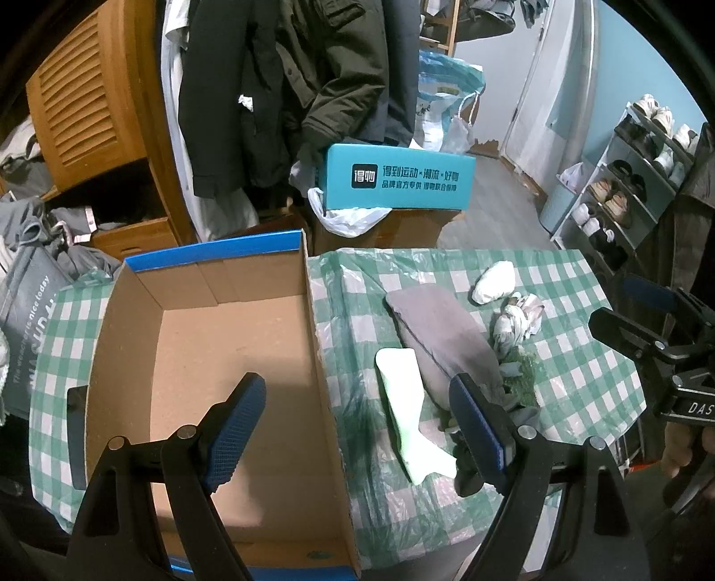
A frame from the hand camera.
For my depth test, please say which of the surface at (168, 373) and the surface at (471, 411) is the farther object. surface at (168, 373)
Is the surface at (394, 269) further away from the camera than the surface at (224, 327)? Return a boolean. true
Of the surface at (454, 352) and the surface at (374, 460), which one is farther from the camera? surface at (454, 352)
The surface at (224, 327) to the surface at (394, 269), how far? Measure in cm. 24.6
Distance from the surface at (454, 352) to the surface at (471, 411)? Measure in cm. 22.9
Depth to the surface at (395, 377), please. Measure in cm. 28.2
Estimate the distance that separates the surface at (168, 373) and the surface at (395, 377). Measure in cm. 27.5
